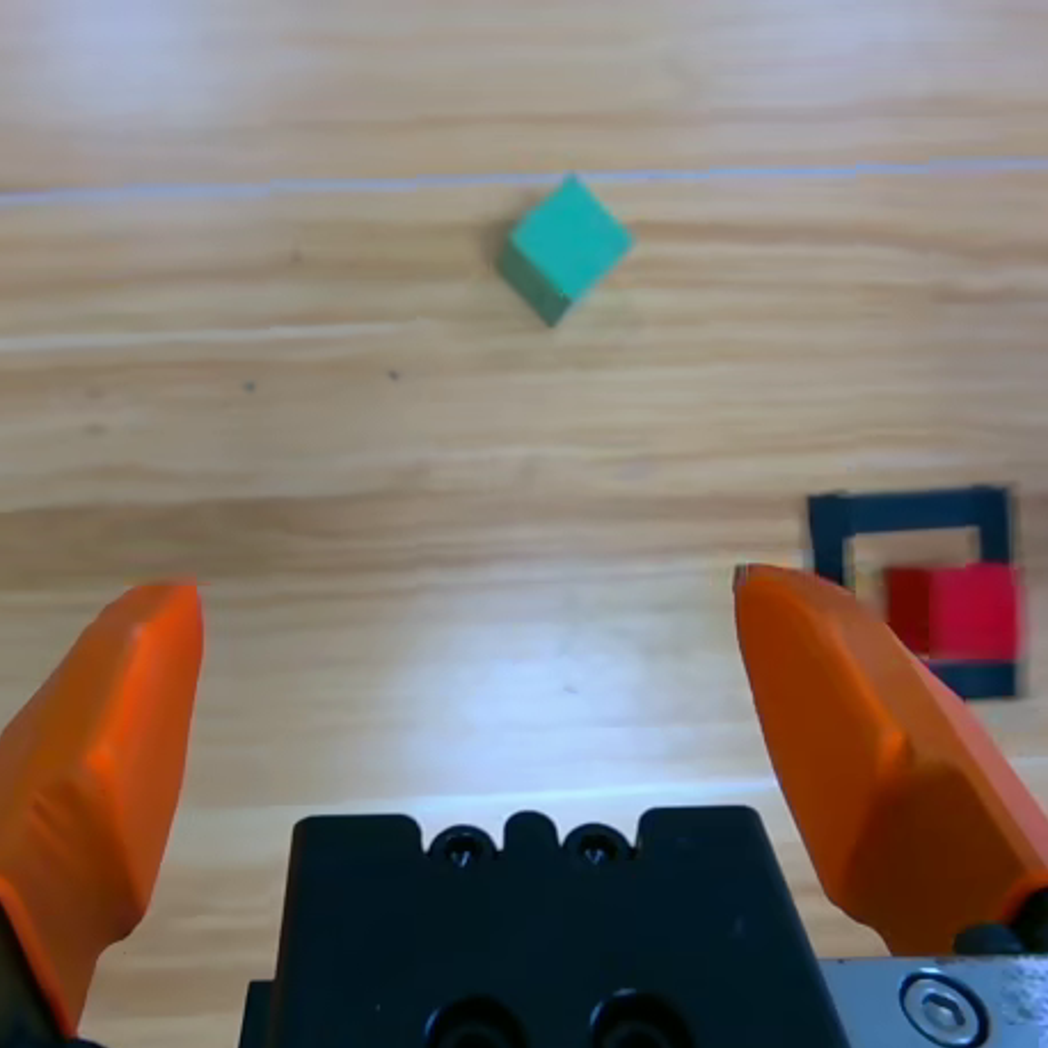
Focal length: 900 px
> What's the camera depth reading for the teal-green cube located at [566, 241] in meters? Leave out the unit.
0.378
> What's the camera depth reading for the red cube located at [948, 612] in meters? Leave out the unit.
0.385
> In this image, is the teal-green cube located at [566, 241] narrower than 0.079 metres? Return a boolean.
True
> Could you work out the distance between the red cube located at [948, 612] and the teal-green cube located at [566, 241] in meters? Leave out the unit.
0.228
